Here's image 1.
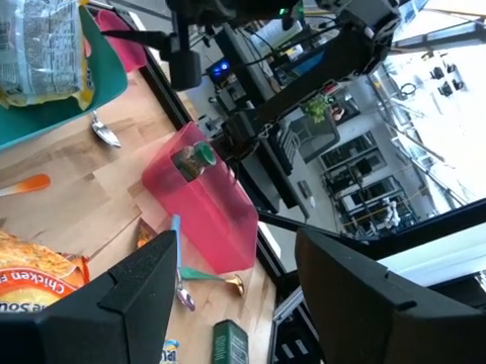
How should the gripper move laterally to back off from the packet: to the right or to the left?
right
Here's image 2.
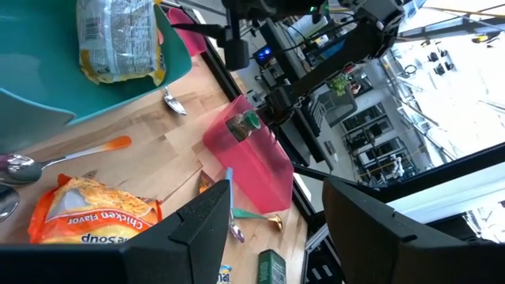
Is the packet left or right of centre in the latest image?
left
